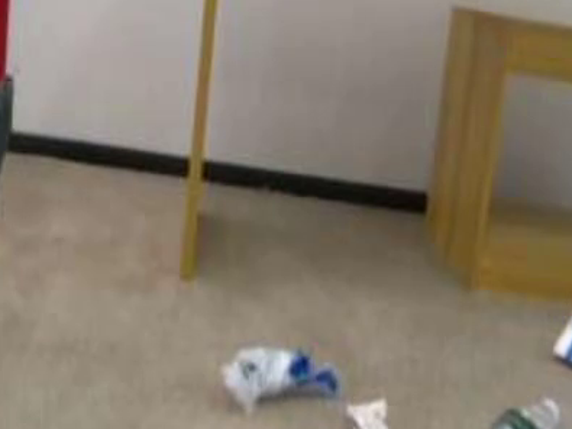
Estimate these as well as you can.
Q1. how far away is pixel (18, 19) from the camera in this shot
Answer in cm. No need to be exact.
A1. Looks like 194 cm.

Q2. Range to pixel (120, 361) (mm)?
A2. That's 1175 mm.

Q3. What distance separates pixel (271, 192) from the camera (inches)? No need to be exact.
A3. Pixel (271, 192) sits about 82 in away.

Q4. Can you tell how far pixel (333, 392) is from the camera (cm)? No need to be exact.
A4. About 119 cm.

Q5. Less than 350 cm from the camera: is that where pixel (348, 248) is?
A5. Yes.

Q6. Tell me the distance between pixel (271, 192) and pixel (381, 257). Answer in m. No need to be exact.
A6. Straight line: 0.44 m.

